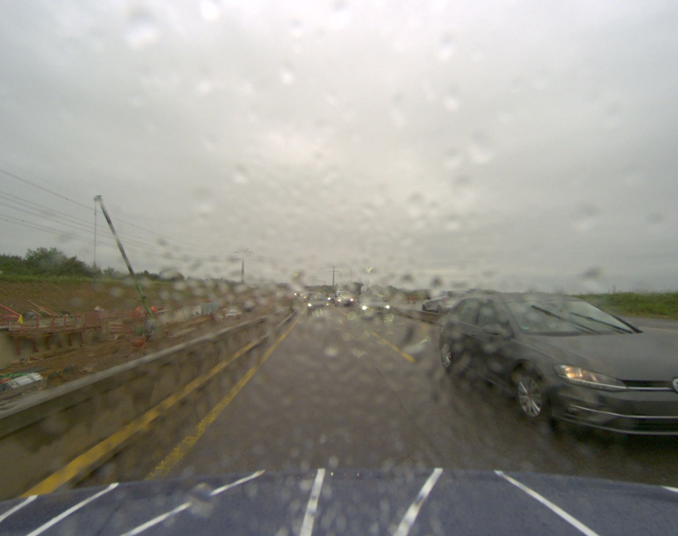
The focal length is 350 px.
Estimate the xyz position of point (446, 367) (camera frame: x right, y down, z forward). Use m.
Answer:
(1.91, 1.80, 6.18)

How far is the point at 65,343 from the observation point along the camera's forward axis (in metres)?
40.1

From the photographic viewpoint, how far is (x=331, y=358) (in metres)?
8.72

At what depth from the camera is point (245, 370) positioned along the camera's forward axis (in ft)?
24.9

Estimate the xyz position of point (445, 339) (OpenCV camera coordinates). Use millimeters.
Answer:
(1945, 1321, 6348)

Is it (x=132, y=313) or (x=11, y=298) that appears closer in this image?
(x=11, y=298)

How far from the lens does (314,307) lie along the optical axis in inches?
1043

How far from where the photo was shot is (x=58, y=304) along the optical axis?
46.1 metres

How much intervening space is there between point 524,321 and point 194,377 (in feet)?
18.2

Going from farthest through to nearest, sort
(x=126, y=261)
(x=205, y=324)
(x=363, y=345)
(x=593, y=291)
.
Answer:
1. (x=205, y=324)
2. (x=126, y=261)
3. (x=593, y=291)
4. (x=363, y=345)

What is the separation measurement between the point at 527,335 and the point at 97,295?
67.6 meters

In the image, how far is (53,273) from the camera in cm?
6474

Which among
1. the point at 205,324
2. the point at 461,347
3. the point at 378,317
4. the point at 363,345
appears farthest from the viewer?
the point at 205,324

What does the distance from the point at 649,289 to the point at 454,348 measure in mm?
27060

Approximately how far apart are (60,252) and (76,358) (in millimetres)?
59791

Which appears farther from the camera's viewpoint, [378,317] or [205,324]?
[205,324]

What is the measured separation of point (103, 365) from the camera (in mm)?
27210

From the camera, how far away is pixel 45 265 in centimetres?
6301

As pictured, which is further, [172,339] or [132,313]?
[132,313]

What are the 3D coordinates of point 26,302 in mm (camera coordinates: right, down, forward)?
(-39873, 4412, 41861)

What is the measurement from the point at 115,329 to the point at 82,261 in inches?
1522

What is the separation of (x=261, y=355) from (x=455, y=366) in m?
5.46

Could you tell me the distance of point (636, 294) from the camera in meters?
25.6
